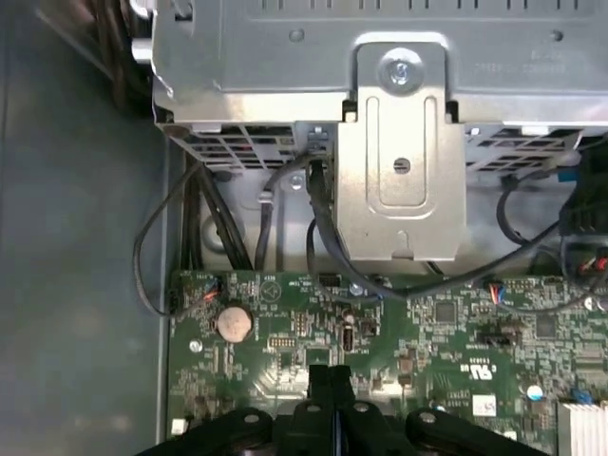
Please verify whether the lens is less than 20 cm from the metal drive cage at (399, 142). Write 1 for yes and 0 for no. 1
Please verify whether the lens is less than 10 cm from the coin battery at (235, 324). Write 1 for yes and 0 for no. 0
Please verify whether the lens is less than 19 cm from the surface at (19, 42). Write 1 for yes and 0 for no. 1
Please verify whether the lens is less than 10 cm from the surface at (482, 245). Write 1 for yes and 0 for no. 0
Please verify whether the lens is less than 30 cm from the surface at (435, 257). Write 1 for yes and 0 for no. 1
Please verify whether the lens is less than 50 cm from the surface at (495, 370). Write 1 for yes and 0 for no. 1
